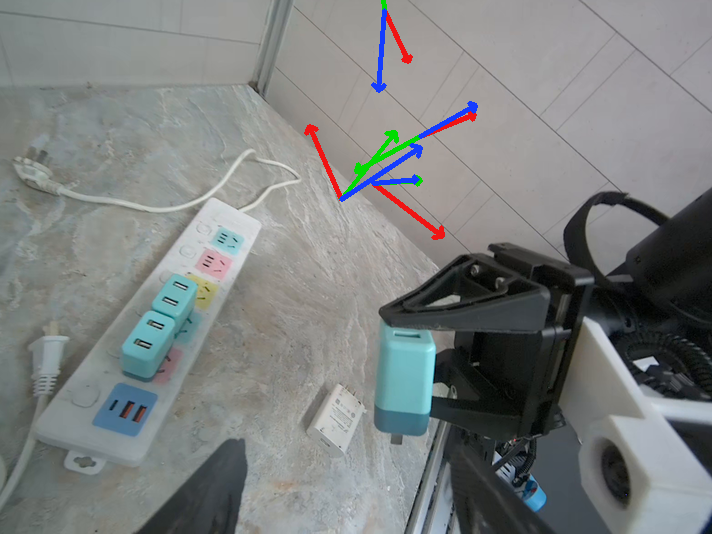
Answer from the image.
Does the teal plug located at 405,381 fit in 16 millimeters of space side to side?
no
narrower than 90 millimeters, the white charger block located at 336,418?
yes
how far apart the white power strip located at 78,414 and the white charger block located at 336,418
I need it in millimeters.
228
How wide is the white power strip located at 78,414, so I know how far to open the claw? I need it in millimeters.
83
